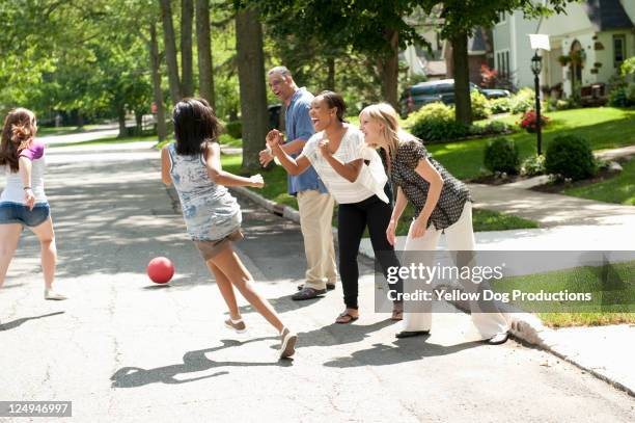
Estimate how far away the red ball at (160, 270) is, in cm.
1042.2
